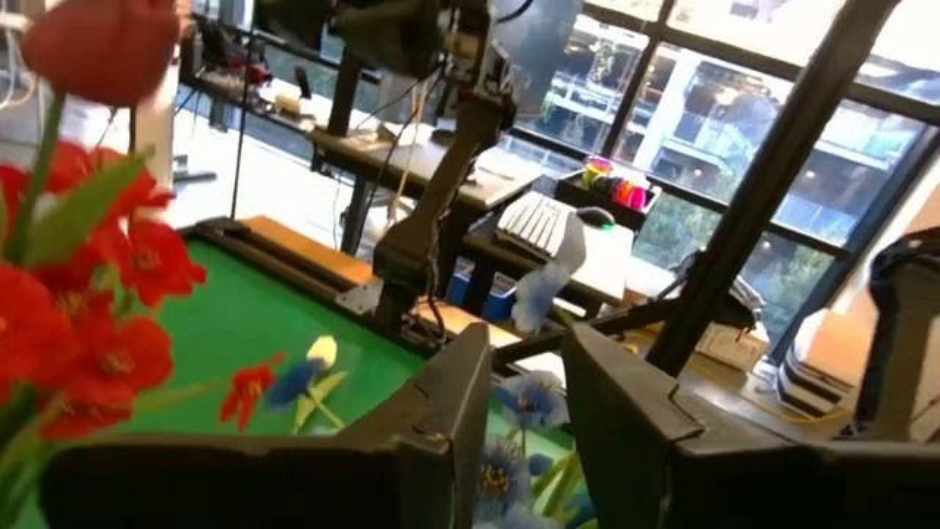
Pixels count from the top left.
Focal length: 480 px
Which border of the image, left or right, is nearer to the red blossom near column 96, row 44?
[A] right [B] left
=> B
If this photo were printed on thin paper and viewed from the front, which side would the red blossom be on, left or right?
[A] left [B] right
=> A
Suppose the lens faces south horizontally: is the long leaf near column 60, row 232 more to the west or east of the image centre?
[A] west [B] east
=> B
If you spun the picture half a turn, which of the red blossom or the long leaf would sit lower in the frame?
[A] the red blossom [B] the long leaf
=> A
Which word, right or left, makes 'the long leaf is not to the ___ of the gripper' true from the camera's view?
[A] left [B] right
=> B
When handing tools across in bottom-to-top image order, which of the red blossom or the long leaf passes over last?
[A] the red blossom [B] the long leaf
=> A
